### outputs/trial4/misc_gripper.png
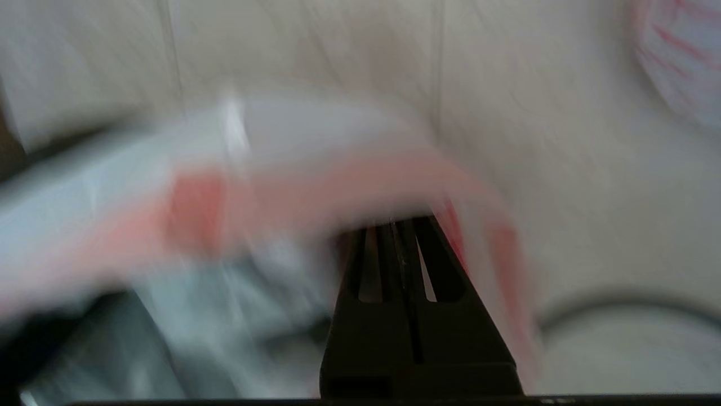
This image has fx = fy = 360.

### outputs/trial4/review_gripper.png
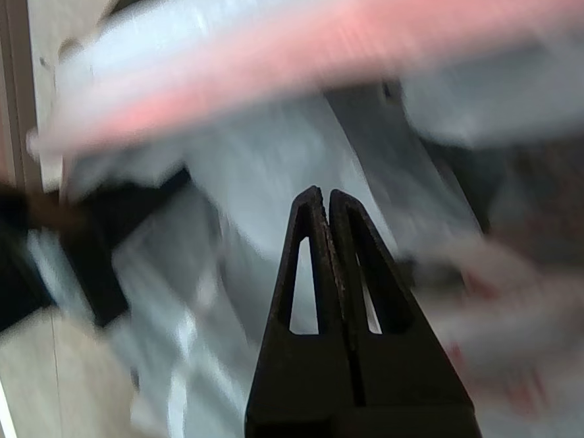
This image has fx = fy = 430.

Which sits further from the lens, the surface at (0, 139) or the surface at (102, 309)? surface at (0, 139)
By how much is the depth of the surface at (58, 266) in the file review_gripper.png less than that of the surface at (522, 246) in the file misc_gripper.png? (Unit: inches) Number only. 7.5
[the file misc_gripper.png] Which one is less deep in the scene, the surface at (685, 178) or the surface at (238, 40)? surface at (685, 178)
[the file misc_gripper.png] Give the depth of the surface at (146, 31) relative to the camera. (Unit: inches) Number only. 16.1
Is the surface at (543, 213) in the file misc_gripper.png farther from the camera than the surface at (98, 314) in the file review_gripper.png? Yes
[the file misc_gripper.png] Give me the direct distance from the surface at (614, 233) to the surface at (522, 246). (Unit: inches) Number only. 3.2
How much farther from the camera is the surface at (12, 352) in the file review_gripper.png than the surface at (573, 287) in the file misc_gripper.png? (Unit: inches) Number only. 16.3
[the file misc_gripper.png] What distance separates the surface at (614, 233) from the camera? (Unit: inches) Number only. 13.1
